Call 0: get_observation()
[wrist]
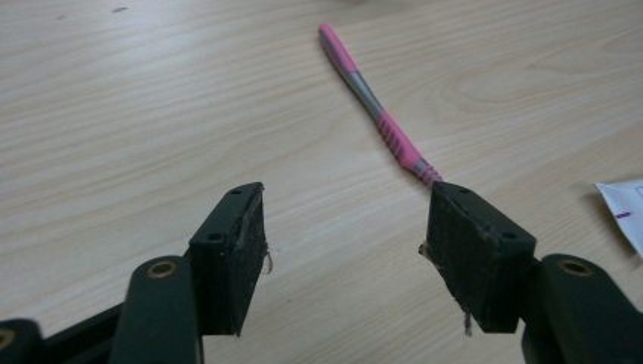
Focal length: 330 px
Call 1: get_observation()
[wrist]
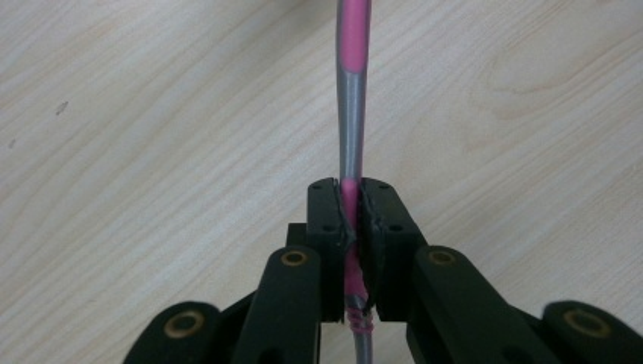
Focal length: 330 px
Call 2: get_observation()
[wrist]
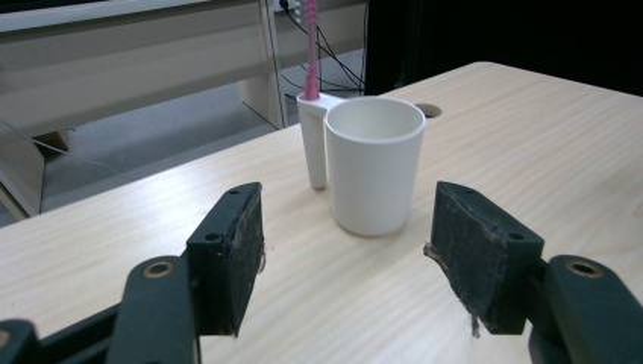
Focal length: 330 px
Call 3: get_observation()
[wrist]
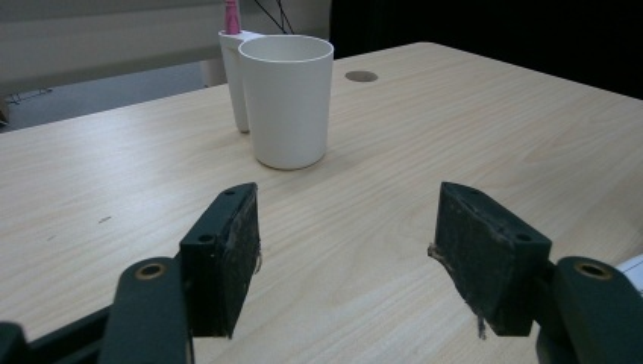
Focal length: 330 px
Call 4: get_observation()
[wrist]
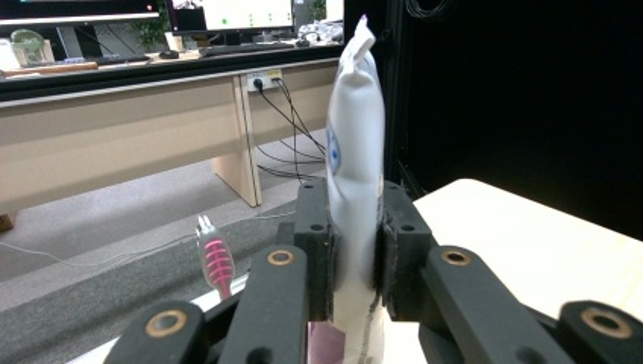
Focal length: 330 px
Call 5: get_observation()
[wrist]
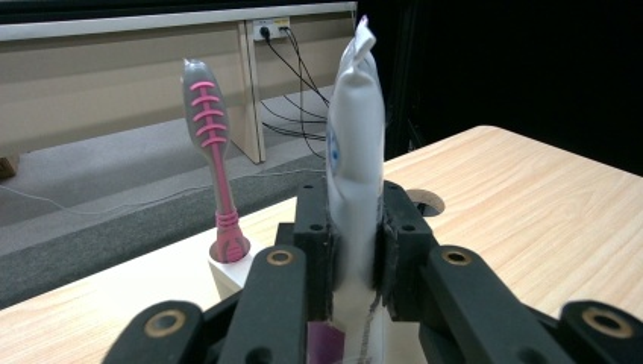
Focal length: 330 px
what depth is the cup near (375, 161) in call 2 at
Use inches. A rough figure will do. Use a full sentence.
Judging by eye, the cup near (375, 161) in call 2 is 9 inches from the camera.
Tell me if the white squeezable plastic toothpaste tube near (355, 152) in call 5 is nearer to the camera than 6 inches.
yes
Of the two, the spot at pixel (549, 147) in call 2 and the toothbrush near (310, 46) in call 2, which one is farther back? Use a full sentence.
Of the spot at pixel (549, 147) in call 2 and the toothbrush near (310, 46) in call 2, the more distant from the viewpoint is the spot at pixel (549, 147) in call 2.
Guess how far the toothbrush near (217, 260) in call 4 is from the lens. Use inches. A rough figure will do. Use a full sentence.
The depth of the toothbrush near (217, 260) in call 4 is 5 inches.
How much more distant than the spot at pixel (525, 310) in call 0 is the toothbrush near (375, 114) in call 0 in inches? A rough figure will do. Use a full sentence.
Along the optical axis, the toothbrush near (375, 114) in call 0 is offset behind the spot at pixel (525, 310) in call 0 by 5 inches.
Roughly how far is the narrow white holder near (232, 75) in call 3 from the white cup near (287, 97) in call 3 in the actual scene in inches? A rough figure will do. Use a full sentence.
In the real scene, the narrow white holder near (232, 75) in call 3 and the white cup near (287, 97) in call 3 are separated by 3 inches, point to point.
